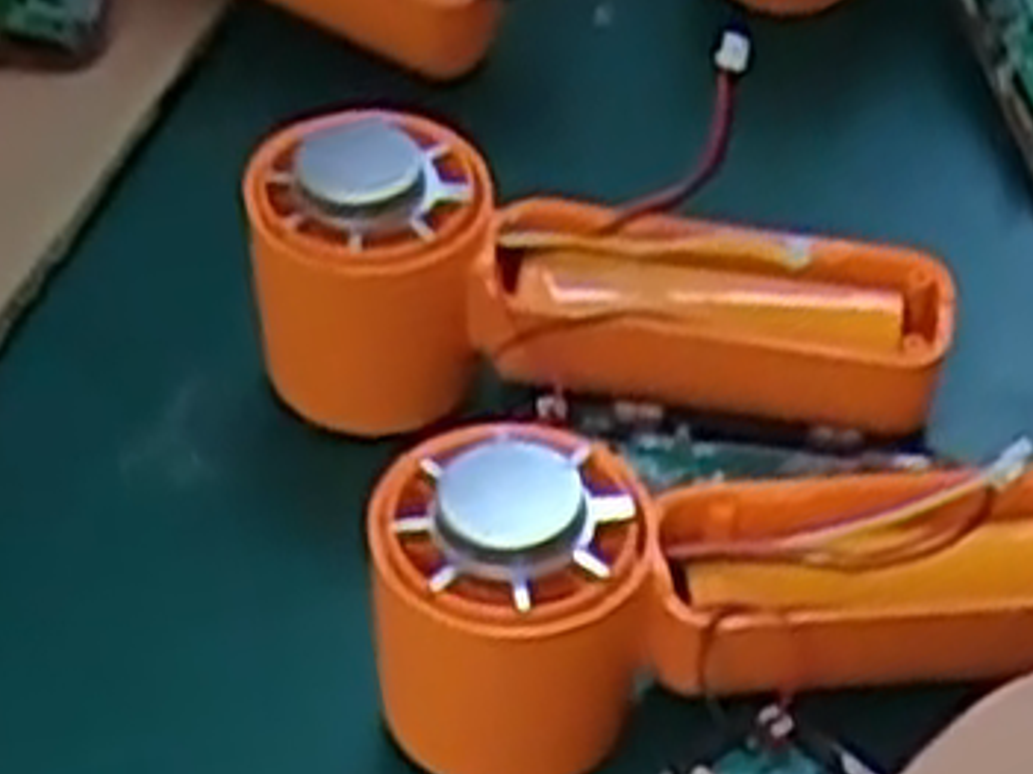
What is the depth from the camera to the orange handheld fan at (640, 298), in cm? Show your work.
Edge pixels: (249, 268), (948, 268)
True size parallel to the image plane ≈ 12.9 cm
Apparent size = 948 − 249 = 699 px
Focal length ≈ 2120 px
Distance = focal length × true size / apparent size = 2120 × 12.9 / 699 = 39.1 cm
